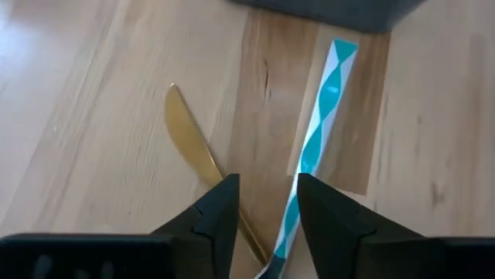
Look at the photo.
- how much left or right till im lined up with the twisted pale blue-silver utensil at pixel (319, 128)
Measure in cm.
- right 2.8 centimeters
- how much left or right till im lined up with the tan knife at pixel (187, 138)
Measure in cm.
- left 4.3 centimeters
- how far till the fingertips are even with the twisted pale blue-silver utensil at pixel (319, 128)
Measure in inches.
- 1.4 inches
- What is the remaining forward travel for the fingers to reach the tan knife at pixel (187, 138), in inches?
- 1.2 inches
